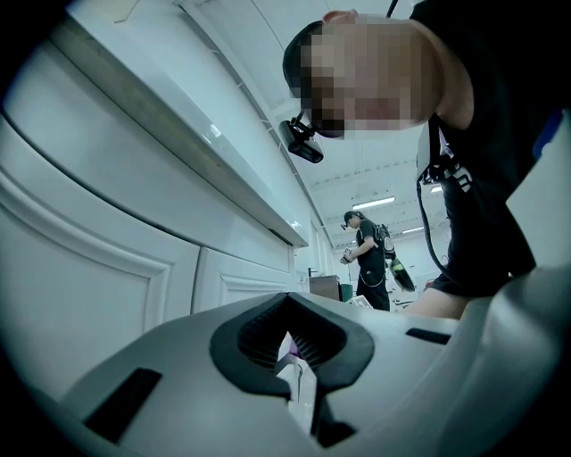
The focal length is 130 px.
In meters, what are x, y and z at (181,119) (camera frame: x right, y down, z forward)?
(-0.113, -0.117, 0.100)

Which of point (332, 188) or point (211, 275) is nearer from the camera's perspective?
point (211, 275)

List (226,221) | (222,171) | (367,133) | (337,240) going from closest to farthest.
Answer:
(222,171), (226,221), (367,133), (337,240)

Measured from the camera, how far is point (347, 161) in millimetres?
2834

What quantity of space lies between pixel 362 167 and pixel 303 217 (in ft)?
6.88

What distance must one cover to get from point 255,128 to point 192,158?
180.2cm

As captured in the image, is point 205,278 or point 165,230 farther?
point 205,278

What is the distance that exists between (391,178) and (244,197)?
15.258 feet

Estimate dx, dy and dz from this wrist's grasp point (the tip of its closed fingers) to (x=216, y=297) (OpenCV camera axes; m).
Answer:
(-0.097, 0.038, 0.041)

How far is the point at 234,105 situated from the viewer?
1.09 meters

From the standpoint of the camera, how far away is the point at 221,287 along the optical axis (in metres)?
0.16

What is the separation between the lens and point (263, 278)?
265 mm

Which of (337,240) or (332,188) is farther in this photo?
(337,240)

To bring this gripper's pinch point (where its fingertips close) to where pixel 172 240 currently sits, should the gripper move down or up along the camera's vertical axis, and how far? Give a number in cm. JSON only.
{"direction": "up", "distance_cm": 3.9}

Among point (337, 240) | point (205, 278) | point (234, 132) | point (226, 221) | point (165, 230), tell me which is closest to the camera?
point (165, 230)

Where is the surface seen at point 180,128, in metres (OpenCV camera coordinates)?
(-0.118, -0.111, 0.108)

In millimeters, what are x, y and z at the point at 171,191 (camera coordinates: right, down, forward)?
(-134, -42, 128)

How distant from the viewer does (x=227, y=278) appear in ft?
0.58

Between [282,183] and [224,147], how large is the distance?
1.93m

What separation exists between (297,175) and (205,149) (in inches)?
118.59

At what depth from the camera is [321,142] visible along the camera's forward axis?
2.36 m

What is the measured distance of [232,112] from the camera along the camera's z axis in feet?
3.44

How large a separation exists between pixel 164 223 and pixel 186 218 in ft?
0.10

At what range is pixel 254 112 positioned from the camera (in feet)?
5.06

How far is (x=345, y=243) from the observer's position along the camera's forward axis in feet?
18.23

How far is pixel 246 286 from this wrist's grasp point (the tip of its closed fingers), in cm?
13.8

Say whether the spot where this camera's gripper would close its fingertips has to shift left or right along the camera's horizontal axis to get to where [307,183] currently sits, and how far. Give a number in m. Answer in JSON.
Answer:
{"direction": "right", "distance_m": 0.524}
